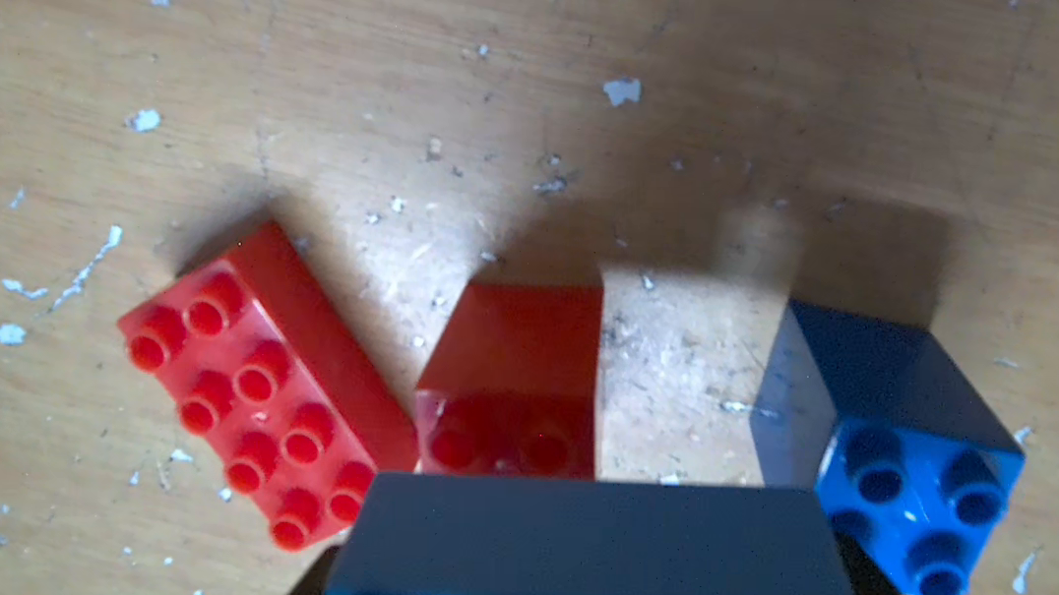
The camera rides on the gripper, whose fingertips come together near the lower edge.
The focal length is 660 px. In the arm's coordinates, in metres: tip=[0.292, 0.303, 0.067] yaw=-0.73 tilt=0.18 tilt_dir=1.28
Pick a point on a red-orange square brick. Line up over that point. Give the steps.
Red-orange square brick: at (508, 389)
Where the gripper would land: (567, 578)
Offset right in the picture ≈ -0.012 m
Offset up in the picture ≈ 0.015 m
Picture right, in the arm's axes = (cos(yaw), sin(yaw)) = (cos(-0.73), sin(-0.73)) = (0.745, -0.667)
Picture up, in the arm's axes = (-sin(yaw), cos(yaw)) = (0.667, 0.745)
Move = offset right * picture right + offset up * picture up = -0.012 * (0.745, -0.667) + 0.015 * (0.667, 0.745) = (0.001, 0.019) m
Goal = tip + move = (0.292, 0.303) + (0.001, 0.019) = (0.293, 0.322) m
Distance to move = sqrt(0.001^2 + 0.019^2) = 0.019 m
Lined up to begin with (within 0.02 m)? 0.019 < 0.02, so yes
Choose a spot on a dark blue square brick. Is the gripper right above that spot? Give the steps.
Dark blue square brick: at (905, 462)
Where the gripper would land: (567, 578)
Offset right in the picture ≈ 0.053 m
Offset up in the picture ≈ 0.007 m
Picture right, in the arm's axes = (cos(yaw), sin(yaw)) = (cos(-0.73), sin(-0.73)) = (0.745, -0.667)
Picture up, in the arm's axes = (-sin(yaw), cos(yaw)) = (0.667, 0.745)
Move = offset right * picture right + offset up * picture up = 0.053 * (0.745, -0.667) + 0.007 * (0.667, 0.745) = (0.044, -0.030) m
Goal = tip + move = (0.292, 0.303) + (0.044, -0.030) = (0.336, 0.273) m
Distance to move = sqrt(0.044^2 + (-0.030)^2) = 0.053 m
Lined up (within 0.02 m)? 0.053 >= 0.02, so no
